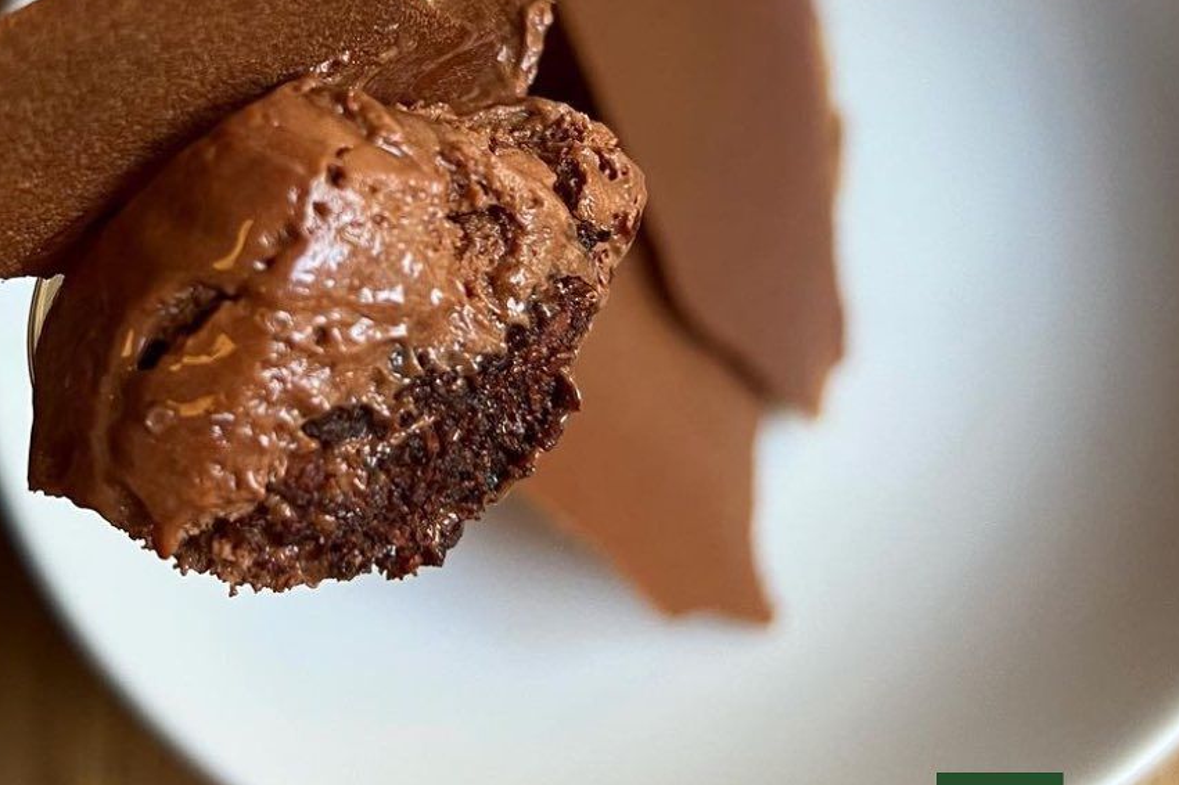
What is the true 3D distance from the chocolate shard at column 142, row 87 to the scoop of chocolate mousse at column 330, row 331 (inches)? 0.9
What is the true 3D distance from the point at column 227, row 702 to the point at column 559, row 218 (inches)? 3.4
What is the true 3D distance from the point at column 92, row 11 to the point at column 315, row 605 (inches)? 4.2
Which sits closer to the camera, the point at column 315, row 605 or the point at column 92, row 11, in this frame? point at column 92, row 11
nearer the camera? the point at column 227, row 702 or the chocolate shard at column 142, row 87 chocolate shard at column 142, row 87
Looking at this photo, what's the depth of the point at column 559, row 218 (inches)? 7.0
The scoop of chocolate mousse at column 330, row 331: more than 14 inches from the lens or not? No.
